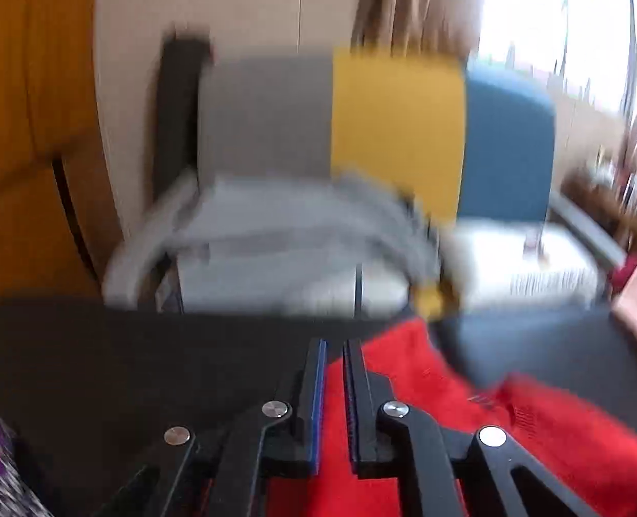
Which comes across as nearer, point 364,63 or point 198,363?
point 198,363

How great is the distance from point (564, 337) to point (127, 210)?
1.498 meters

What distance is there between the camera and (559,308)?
429 millimetres

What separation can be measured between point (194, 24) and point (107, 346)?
39.95 inches

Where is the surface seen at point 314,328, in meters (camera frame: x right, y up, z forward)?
(-0.005, -0.092, 0.408)

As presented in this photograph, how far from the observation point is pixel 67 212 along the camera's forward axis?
0.780 metres

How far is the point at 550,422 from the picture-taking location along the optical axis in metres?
0.204

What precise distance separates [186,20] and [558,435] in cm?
131.9

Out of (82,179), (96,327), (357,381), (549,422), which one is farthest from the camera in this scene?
(82,179)

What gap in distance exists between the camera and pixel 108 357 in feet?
1.124

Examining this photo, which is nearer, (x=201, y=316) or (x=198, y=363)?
(x=198, y=363)

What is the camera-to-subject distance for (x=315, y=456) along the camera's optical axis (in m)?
0.065

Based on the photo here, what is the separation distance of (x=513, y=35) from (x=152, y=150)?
58.94 inches

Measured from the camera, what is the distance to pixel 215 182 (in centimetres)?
84.1

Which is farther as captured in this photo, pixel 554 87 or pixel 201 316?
pixel 554 87

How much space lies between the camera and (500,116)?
746 mm

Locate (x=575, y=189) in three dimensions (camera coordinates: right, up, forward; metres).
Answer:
(1.176, 0.324, 1.067)

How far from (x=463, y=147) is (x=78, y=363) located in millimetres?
978

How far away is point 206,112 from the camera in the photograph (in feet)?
2.547

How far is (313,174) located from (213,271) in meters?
0.387

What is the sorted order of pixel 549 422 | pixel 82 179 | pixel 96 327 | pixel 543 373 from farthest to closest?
1. pixel 82 179
2. pixel 96 327
3. pixel 543 373
4. pixel 549 422

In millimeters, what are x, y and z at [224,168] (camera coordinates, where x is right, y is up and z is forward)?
(-264, 250, 826)

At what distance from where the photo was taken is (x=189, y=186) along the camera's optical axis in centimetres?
85.4
